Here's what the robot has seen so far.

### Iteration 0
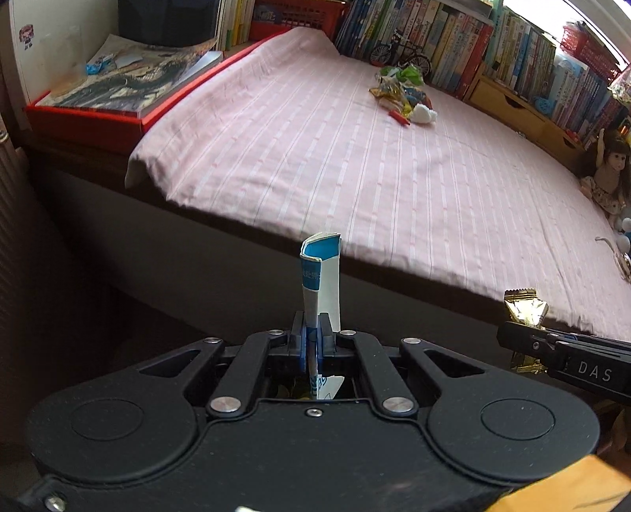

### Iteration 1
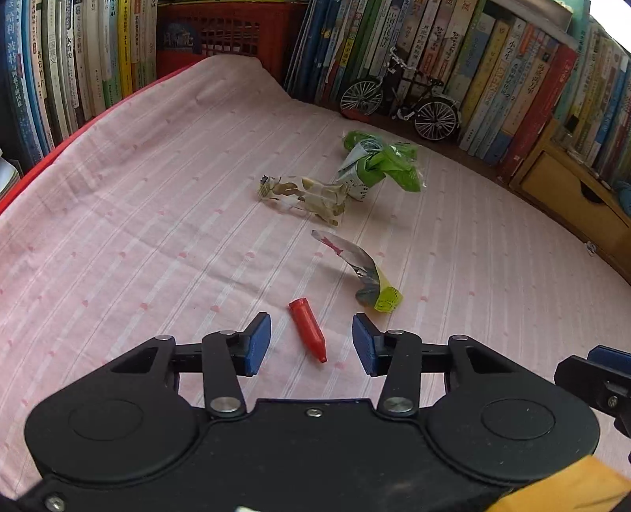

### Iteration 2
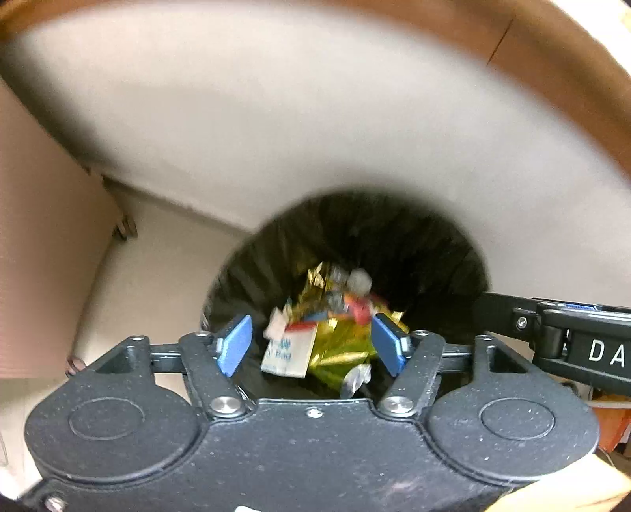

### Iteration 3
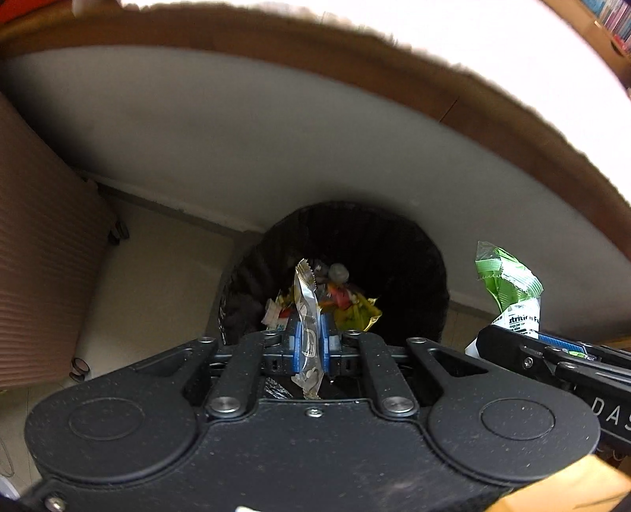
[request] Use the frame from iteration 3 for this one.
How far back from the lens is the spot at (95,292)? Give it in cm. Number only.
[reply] 62.9
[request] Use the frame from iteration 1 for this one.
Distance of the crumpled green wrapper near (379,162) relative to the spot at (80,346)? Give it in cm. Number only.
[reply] 26.6
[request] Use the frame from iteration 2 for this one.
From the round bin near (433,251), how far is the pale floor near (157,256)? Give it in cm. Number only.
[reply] 61.0
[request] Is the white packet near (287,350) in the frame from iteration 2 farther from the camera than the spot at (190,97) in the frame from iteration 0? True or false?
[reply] True
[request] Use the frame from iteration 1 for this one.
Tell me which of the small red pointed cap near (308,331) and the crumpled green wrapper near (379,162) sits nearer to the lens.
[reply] small red pointed cap
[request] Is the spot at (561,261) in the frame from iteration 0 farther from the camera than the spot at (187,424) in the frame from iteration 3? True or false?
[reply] True
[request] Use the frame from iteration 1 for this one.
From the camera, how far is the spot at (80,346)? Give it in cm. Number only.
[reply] 14.7
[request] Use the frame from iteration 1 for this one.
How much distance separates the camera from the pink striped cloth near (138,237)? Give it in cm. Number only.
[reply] 20.5
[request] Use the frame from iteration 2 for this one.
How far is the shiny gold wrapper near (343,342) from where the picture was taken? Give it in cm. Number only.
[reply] 37.5
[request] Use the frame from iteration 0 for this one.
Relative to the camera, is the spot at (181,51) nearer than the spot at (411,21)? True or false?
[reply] True
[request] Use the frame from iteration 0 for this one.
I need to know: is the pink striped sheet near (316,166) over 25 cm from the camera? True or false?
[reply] True
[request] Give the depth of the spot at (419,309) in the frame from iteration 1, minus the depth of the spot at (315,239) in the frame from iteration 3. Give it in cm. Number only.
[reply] -23.1
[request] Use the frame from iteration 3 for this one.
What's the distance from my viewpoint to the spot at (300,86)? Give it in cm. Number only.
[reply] 23.8
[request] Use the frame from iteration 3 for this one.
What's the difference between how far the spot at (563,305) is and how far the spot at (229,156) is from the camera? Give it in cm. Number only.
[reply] 12.2
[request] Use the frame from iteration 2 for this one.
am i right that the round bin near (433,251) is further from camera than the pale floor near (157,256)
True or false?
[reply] False
